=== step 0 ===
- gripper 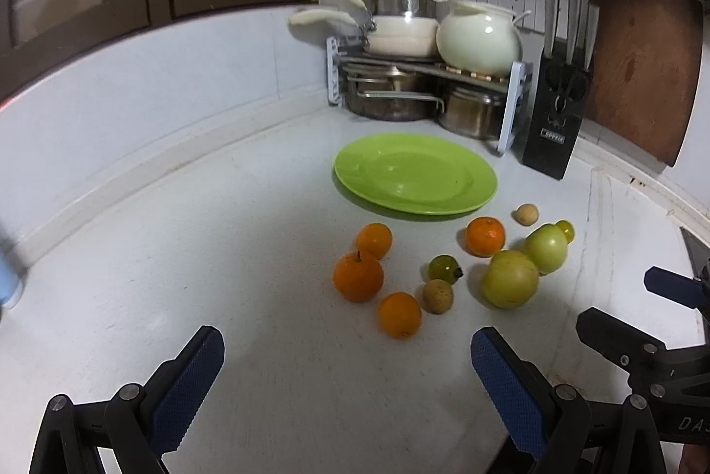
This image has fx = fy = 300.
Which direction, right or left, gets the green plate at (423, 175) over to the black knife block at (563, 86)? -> right
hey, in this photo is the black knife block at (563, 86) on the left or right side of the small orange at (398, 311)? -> right
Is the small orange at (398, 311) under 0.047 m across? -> Yep.
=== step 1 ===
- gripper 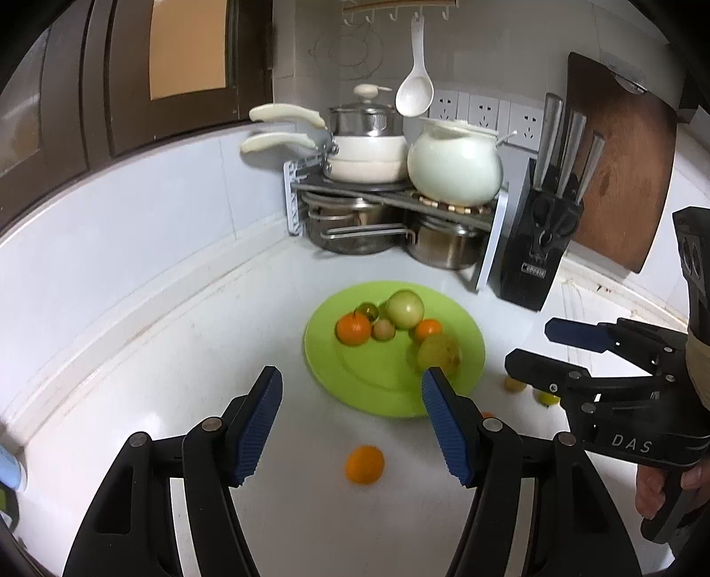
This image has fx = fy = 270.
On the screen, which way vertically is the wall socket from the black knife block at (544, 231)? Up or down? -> up
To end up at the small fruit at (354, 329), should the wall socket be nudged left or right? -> left
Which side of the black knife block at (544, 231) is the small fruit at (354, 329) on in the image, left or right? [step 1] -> left
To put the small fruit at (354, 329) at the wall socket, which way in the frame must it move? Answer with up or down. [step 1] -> up
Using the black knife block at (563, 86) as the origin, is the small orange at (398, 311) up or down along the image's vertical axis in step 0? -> down
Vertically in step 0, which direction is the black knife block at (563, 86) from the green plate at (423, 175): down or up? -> up
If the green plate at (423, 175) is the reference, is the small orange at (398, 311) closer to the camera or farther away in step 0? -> closer
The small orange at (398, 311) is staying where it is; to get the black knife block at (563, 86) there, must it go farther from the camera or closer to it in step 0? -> closer
